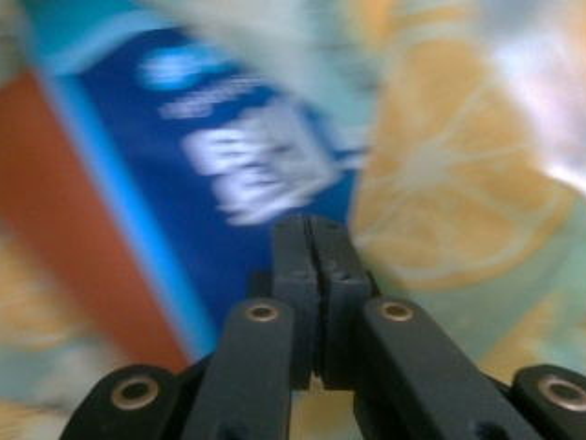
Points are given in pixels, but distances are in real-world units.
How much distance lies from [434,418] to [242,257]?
109 millimetres

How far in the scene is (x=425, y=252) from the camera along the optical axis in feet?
0.548

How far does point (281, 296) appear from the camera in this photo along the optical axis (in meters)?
0.078

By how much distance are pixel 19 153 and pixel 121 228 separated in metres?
0.049

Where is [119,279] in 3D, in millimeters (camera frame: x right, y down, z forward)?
(-66, 23, 148)

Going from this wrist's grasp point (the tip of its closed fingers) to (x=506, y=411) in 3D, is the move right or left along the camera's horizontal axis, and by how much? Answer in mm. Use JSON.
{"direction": "right", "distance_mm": 24}

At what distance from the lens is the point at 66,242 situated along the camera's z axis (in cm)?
14.7

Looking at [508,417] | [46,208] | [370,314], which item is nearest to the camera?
[508,417]

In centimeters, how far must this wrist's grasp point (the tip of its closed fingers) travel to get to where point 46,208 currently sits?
10.2

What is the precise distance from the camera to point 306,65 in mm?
161

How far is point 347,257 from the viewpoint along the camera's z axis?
86mm

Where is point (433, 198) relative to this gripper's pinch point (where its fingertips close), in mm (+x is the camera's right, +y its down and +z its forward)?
(56, -15, 56)

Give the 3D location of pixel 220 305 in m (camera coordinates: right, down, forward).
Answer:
(-0.028, 0.032, 0.149)

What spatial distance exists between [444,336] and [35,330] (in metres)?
0.149

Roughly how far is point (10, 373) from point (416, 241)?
16.6cm

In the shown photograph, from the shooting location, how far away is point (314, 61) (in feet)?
0.532

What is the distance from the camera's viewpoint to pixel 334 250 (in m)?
0.089

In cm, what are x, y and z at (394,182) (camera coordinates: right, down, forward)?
(4.1, -1.5, 16.6)

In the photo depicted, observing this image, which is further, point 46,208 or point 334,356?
point 46,208

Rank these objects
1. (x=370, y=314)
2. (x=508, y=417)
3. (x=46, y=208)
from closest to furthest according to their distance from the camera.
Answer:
(x=508, y=417), (x=370, y=314), (x=46, y=208)

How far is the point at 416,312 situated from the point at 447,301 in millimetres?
104

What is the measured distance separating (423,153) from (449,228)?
0.033 metres

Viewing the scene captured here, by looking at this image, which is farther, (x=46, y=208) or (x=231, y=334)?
(x=46, y=208)

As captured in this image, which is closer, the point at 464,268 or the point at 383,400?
the point at 383,400

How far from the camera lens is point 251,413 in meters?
0.048

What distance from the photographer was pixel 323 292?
80mm

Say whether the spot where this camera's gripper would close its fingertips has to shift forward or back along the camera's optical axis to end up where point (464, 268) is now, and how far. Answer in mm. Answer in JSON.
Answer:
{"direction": "forward", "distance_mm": 55}
